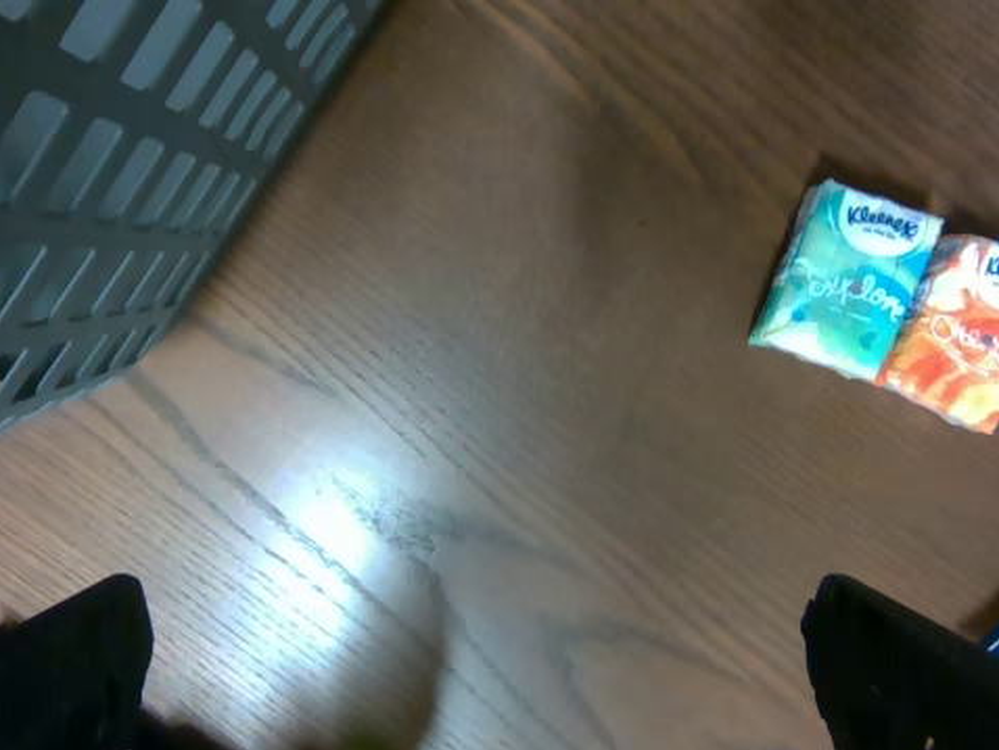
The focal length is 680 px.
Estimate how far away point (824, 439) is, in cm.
32.0
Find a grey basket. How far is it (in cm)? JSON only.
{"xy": [44, 138], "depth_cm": 15.3}
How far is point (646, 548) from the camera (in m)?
0.33
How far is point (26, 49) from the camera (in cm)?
13.1
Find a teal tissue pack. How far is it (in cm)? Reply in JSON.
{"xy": [864, 239], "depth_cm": 28.2}
